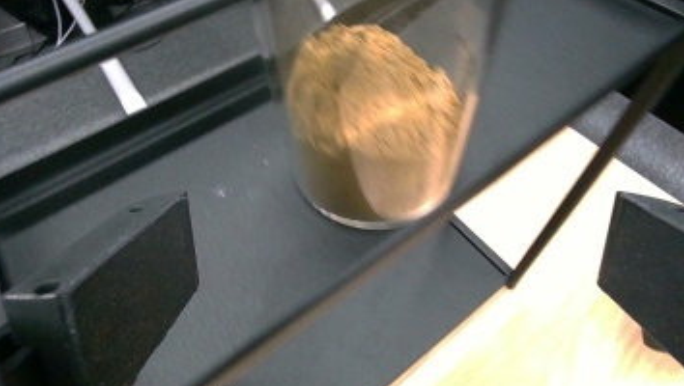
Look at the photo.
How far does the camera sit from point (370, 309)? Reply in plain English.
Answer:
Around 454mm.
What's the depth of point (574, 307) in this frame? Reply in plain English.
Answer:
Looks like 496mm.
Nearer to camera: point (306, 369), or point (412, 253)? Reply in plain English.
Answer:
Point (306, 369), it seems.
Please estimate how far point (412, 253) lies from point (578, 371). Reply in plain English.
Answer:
My estimate is 214mm.
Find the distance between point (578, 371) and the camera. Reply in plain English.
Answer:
Somewhere near 439mm.
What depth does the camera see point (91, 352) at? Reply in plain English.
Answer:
63mm from the camera.
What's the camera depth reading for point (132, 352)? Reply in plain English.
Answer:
Approximately 74mm.
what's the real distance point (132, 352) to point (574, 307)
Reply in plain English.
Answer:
approx 539mm
